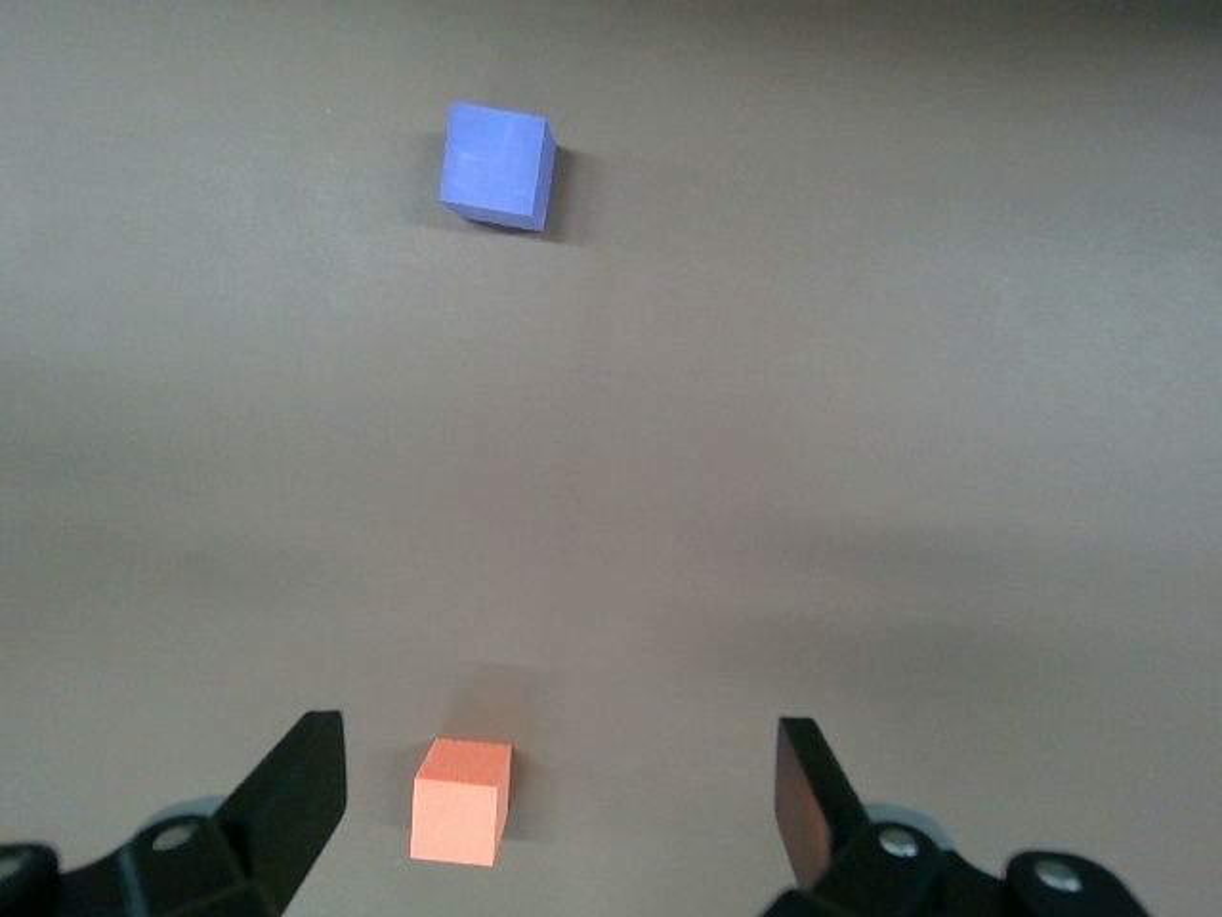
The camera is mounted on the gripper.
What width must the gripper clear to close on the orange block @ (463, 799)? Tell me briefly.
The orange block @ (463, 799): about 3 in.
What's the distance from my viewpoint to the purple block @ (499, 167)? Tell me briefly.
Maybe 18 in.
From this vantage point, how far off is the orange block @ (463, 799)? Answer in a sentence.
I'd estimate 21 in.
